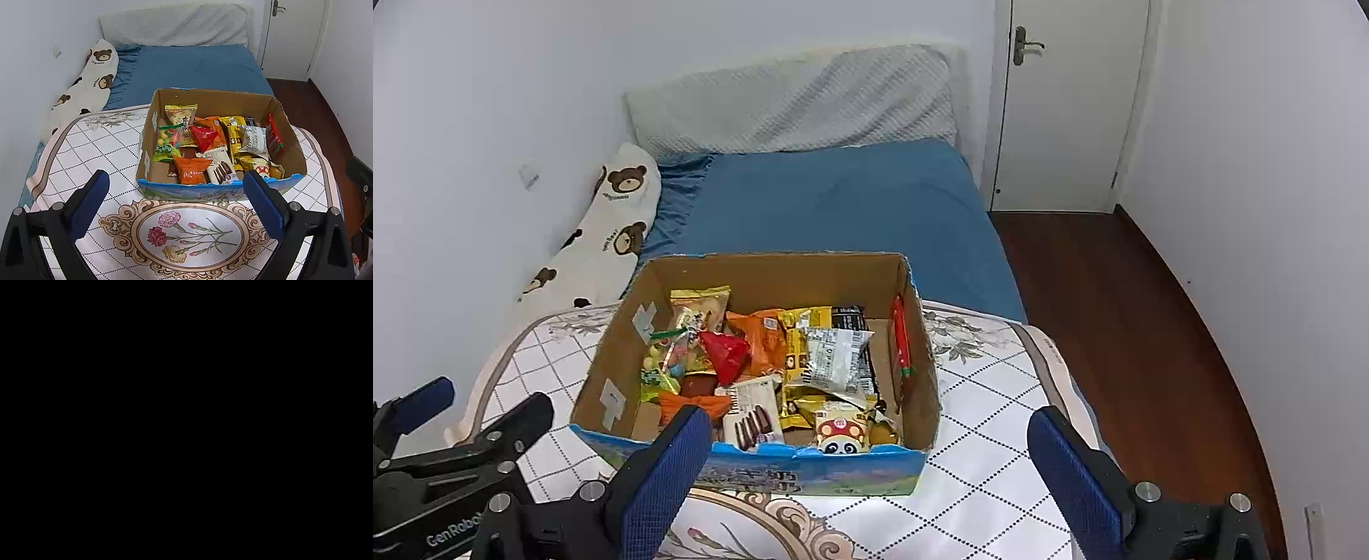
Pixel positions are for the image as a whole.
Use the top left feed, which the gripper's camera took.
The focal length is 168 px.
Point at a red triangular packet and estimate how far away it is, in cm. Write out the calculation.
Position in the image: (205, 136)
Edge pixels: (195, 140), (214, 130)
Apparent span = √((214 - 195)² + (140 - 130)²) = 21 px
True span ≈ 4.9 cm
Distance from the camera = focal length · true span / apparent span = 168 · 4.9 / 21 = 39.2 cm
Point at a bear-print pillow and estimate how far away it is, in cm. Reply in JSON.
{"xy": [88, 90], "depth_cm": 103.2}
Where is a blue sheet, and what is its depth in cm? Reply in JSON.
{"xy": [196, 69], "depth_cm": 118.3}
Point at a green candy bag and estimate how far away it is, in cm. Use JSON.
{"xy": [167, 142], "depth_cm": 36.9}
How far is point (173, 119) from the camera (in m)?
0.412
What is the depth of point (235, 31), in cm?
132.1
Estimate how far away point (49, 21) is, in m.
0.737
